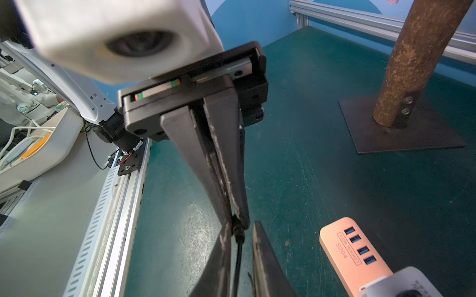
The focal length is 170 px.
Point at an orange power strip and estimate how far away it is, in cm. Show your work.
Position in the image: (359, 265)
Opposite edges: (333, 266), (370, 242)
Size in pixels = √((370 - 333)² + (266 - 242)²) = 44 px
Real size ≈ 5.3 cm
Distance = focal length · real size / size in pixels = 170 · 5.3 / 44 = 20.5 cm
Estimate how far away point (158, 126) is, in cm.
11.3
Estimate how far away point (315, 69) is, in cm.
51.3
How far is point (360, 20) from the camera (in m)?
0.45
